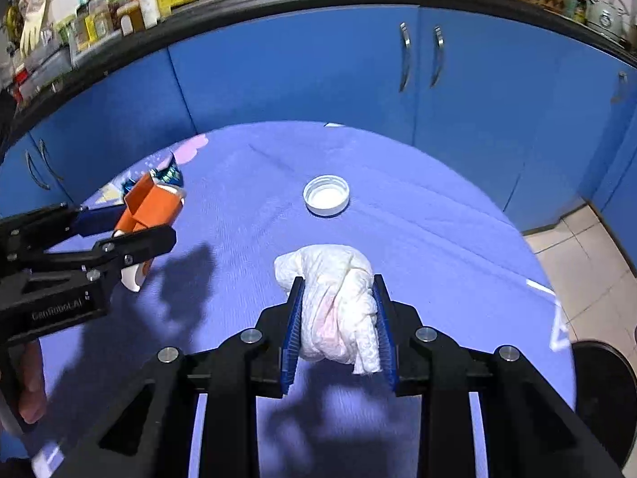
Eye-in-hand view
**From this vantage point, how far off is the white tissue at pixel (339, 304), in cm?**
Approx. 9.9 cm

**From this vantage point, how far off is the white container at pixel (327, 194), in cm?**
Approx. 24.0 cm

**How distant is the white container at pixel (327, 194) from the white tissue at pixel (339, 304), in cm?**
Approx. 15.0 cm

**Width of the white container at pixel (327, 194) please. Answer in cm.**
Approx. 4.0 cm

